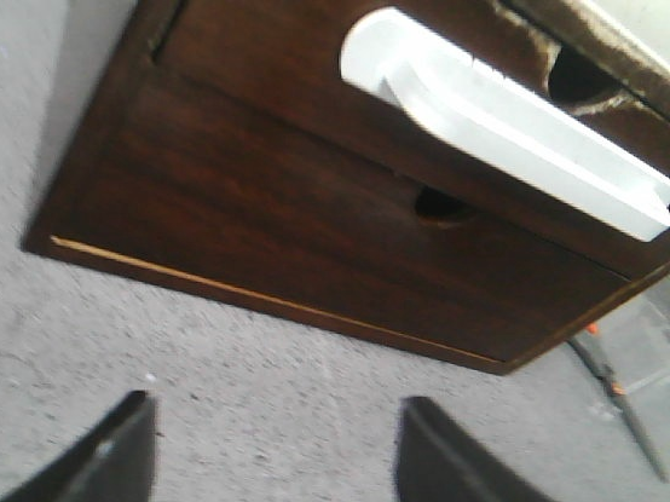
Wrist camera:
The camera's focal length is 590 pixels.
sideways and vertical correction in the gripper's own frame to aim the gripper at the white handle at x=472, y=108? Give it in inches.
Right 3 in / up 2 in

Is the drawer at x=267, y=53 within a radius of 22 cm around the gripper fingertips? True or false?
True

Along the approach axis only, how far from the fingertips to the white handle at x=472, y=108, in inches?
6 in

